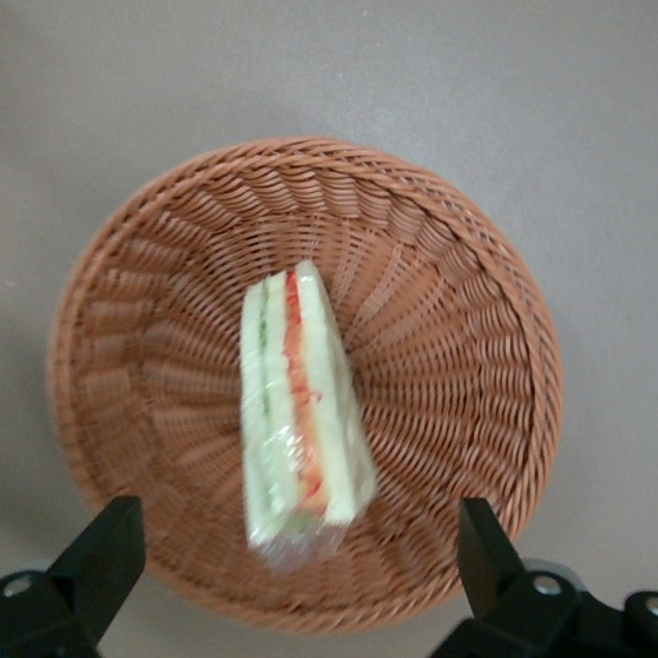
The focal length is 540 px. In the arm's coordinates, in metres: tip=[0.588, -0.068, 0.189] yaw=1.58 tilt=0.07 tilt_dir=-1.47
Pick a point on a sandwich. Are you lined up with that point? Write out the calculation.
Sandwich: pixel (302, 408)
Spot straight below the gripper: (333, 406)
Offset right in the picture ≈ -0.015 m
Offset up in the picture ≈ 0.000 m
Picture right, in the arm's axes = (cos(yaw), sin(yaw)) = (cos(1.58), sin(1.58)) = (-0.009, 1.000)
Picture up, in the arm's axes = (-sin(yaw), cos(yaw)) = (-1.000, -0.009)
Move = offset right × picture right + offset up × picture up = -0.015 × (-0.009, 1.000) + 0.000 × (-1.000, -0.009) = (0.000, -0.015) m
Goal = tip + move = (0.588, -0.068) + (0.000, -0.015) = (0.588, -0.083) m
Distance to move = √(0.000² + (-0.015)²) = 0.015 m
Lined up (within 0.02 m)? 0.015 < 0.02, so yes
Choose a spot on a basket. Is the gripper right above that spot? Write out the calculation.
Basket: pixel (452, 326)
Spot straight below the gripper: (333, 406)
Offset right in the picture ≈ 0.066 m
Offset up in the picture ≈ 0.026 m
Picture right, in the arm's axes = (cos(yaw), sin(yaw)) = (cos(1.58), sin(1.58)) = (-0.009, 1.000)
Picture up, in the arm's axes = (-sin(yaw), cos(yaw)) = (-1.000, -0.009)
Move = offset right × picture right + offset up × picture up = 0.066 × (-0.009, 1.000) + 0.026 × (-1.000, -0.009) = (-0.027, 0.066) m
Goal = tip + move = (0.588, -0.068) + (-0.027, 0.066) = (0.561, -0.002) m
Distance to move = √((-0.027)² + 0.066²) = 0.071 m
Lined up (within 0.02 m)? 0.071 ≥ 0.02, so no
